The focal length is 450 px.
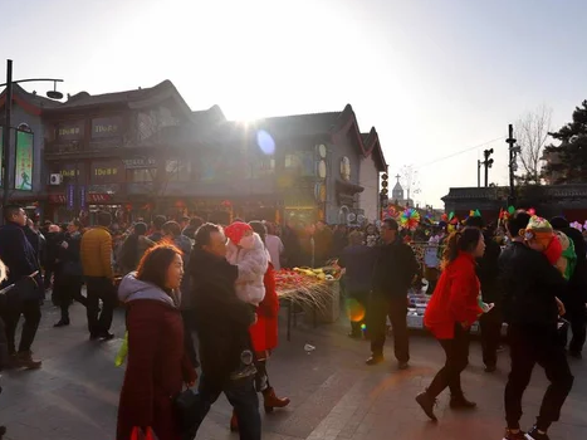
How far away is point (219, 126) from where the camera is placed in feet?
103

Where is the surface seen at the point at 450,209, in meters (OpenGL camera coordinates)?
(12.65, 0.86, -35.65)

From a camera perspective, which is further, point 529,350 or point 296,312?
point 296,312

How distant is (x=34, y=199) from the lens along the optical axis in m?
32.2

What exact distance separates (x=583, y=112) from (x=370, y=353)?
39.5 m

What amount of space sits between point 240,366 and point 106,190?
98.6 feet

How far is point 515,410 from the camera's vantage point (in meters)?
3.79

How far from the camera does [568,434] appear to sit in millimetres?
3978

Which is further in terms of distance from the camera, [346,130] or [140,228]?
[346,130]

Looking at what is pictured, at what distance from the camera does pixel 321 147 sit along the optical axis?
2486 cm

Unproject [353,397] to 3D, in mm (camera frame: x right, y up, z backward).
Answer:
(673, -1978, -4951)

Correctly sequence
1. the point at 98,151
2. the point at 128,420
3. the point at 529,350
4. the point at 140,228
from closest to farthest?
1. the point at 128,420
2. the point at 529,350
3. the point at 140,228
4. the point at 98,151

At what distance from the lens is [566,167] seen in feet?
120

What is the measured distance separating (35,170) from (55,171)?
138 cm

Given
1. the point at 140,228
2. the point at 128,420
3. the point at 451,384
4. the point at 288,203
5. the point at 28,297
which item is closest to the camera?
the point at 128,420

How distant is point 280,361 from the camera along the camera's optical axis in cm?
633

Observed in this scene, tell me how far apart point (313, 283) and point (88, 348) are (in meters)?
3.69

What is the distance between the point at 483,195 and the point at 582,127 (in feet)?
36.2

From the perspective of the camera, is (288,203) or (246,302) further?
(288,203)

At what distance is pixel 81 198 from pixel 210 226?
29416 millimetres

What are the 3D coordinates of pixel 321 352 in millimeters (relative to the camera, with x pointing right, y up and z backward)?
(421, -2006, -6759)

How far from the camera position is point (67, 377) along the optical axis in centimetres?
564

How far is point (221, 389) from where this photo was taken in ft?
10.9
